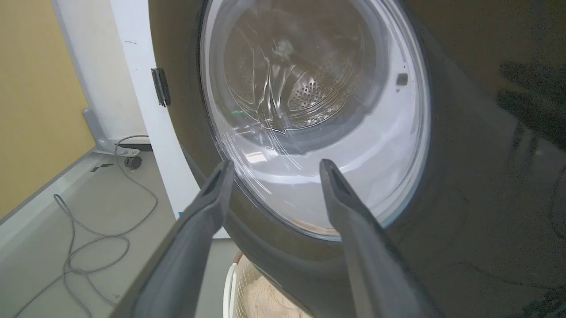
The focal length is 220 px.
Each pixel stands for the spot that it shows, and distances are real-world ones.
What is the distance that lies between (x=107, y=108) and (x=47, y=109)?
0.711ft

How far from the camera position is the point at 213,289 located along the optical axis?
0.527 meters

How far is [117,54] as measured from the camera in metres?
0.808

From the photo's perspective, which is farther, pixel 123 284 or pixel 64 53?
pixel 64 53

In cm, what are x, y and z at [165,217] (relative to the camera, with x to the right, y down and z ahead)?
(-38.4, 21.3, 71.7)

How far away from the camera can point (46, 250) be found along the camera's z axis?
1.975 ft

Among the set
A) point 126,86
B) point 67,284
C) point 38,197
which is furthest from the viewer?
point 126,86

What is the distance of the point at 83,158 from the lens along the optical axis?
34.88 inches

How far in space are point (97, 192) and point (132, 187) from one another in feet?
0.438

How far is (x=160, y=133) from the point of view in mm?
430

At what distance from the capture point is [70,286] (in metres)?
0.522

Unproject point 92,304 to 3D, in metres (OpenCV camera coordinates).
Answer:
(-0.451, 0.362, 0.490)

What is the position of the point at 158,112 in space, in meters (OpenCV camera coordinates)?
(-0.231, -0.080, 0.406)

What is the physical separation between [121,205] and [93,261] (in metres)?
0.221

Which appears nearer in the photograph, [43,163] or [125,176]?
[43,163]

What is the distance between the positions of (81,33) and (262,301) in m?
1.076

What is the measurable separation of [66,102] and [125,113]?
0.203 metres

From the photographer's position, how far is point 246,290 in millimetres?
423

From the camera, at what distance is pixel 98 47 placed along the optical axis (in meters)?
0.789

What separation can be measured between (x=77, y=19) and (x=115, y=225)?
0.749 meters

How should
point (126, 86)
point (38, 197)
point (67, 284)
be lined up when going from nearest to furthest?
point (67, 284) → point (38, 197) → point (126, 86)

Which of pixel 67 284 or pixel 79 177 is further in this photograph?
pixel 79 177

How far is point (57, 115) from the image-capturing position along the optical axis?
758mm
